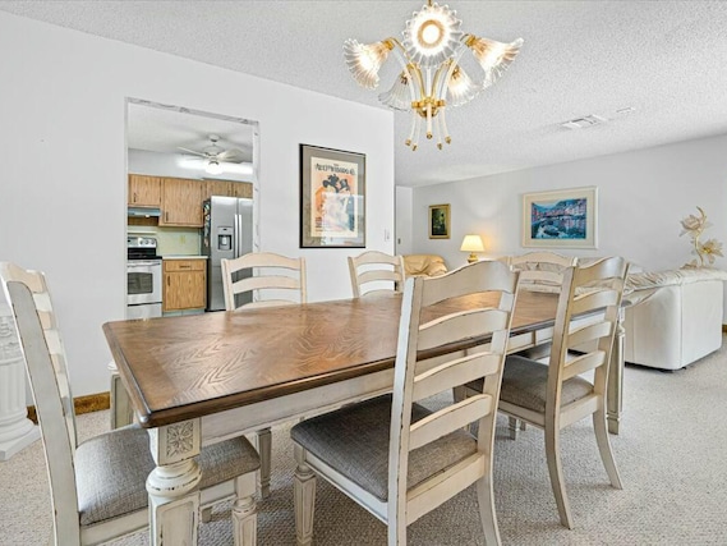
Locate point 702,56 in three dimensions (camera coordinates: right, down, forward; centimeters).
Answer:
(231, -148, 274)

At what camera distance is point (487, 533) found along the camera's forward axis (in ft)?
4.03

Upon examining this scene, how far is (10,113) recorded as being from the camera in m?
2.13

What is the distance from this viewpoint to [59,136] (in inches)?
89.3

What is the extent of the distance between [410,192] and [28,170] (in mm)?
7209

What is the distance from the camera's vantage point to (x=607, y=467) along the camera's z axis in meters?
1.70

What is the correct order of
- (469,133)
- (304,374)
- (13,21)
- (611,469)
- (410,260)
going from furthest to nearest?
(410,260) > (469,133) > (13,21) > (611,469) > (304,374)

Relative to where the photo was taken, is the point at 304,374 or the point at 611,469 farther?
the point at 611,469

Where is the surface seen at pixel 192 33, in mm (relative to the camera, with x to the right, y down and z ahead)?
(-1077, -1498, 2377)

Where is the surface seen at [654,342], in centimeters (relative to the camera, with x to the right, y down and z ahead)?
(240, 57, 329)

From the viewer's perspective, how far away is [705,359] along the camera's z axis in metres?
3.73

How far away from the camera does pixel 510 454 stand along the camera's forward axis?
78.4 inches

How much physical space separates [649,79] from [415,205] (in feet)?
18.4

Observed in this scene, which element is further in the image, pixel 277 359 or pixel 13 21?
pixel 13 21

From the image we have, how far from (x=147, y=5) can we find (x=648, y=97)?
12.9ft

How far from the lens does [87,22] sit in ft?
7.32

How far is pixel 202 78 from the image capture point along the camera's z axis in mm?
2770

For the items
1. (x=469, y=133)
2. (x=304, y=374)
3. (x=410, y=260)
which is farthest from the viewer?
(x=410, y=260)

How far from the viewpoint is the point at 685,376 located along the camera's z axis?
127 inches

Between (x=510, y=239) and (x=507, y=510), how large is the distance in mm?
6000

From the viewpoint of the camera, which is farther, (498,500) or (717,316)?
(717,316)

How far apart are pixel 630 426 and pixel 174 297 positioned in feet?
17.0

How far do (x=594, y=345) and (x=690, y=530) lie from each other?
0.91 meters
